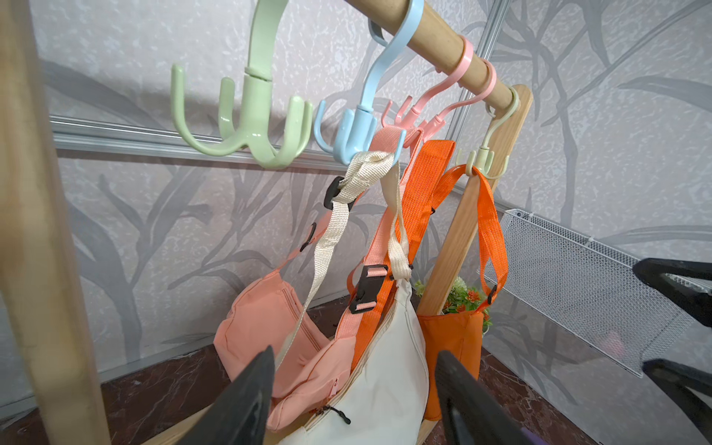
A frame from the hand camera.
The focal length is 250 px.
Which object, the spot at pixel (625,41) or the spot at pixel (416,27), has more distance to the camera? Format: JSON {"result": "spot at pixel (625,41)"}
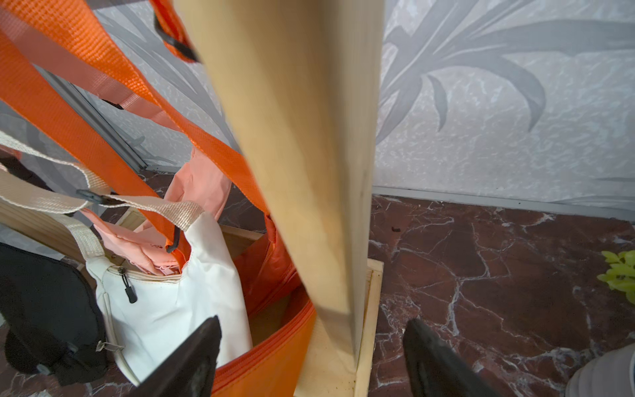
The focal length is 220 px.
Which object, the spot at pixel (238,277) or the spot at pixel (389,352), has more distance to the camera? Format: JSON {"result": "spot at pixel (389,352)"}
